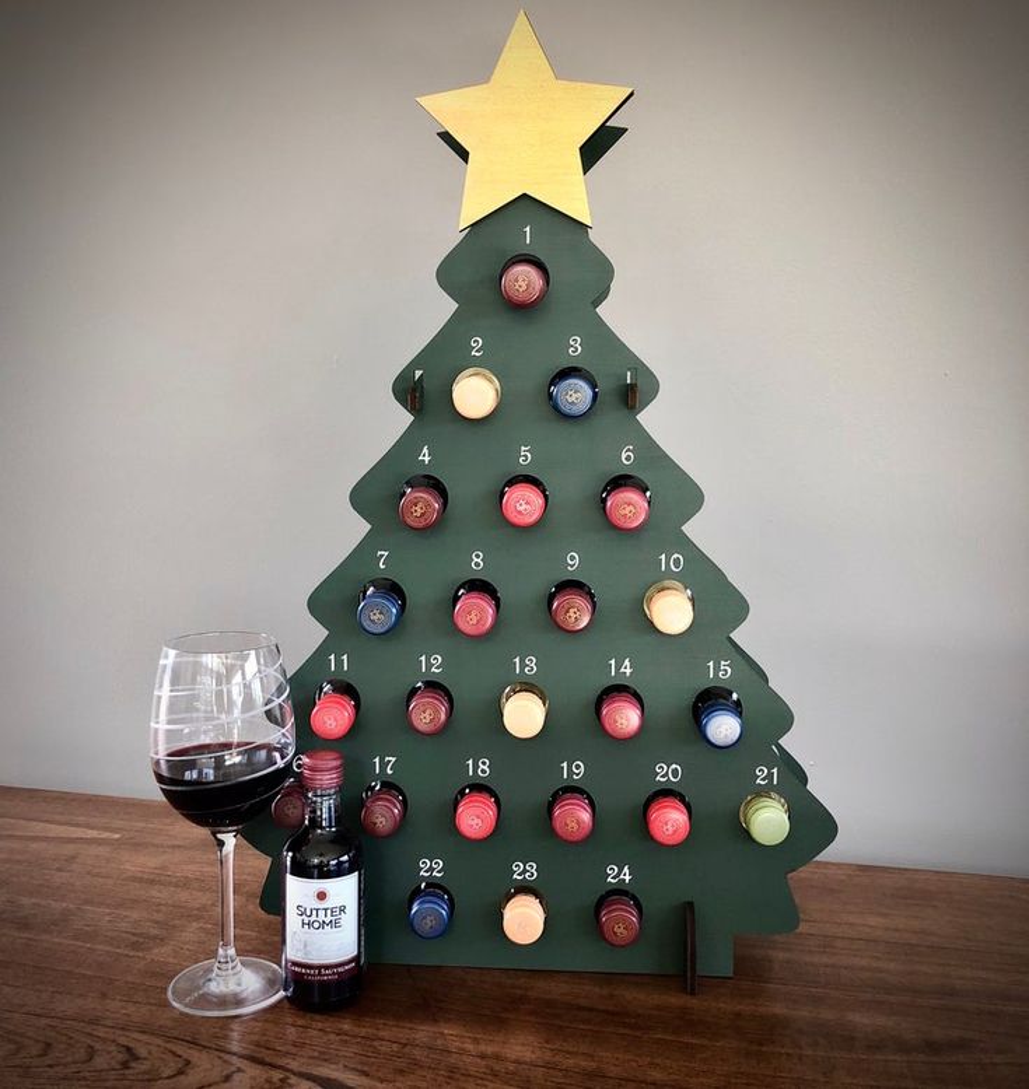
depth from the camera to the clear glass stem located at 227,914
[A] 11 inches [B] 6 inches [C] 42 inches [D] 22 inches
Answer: C
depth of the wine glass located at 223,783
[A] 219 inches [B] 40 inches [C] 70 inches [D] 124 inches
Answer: B
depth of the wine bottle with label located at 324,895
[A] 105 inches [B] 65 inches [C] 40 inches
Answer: C
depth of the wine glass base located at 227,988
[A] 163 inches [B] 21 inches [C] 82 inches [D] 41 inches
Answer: D
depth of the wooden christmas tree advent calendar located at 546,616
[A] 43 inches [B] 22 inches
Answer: A
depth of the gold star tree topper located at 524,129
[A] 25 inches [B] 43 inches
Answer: B
